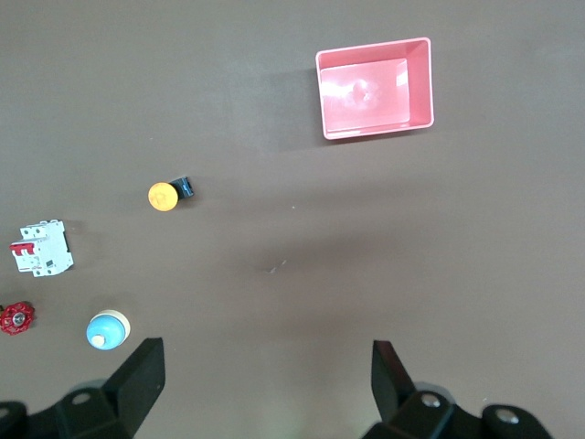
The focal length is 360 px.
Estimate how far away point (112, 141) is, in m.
0.528
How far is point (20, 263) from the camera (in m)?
0.508
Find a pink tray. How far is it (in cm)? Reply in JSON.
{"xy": [375, 86], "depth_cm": 51.2}
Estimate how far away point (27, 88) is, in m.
0.510
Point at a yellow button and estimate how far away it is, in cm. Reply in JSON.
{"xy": [163, 197], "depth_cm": 47.1}
